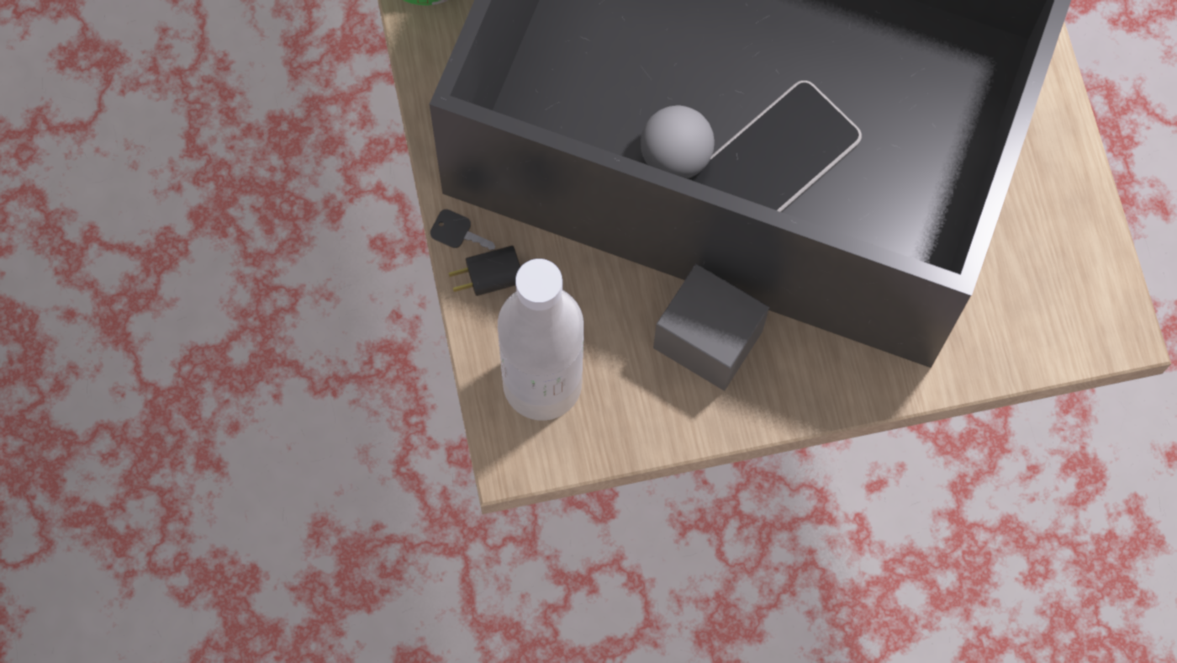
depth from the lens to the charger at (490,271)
The charger at (490,271) sits about 163 centimetres away.
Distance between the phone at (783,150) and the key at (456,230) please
Roughly 26 centimetres.
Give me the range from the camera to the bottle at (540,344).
Roughly 146 centimetres.
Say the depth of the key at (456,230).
165 centimetres or so.
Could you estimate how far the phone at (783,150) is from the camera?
The camera is 167 centimetres from the phone at (783,150).
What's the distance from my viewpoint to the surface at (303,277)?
The depth is 259 centimetres.
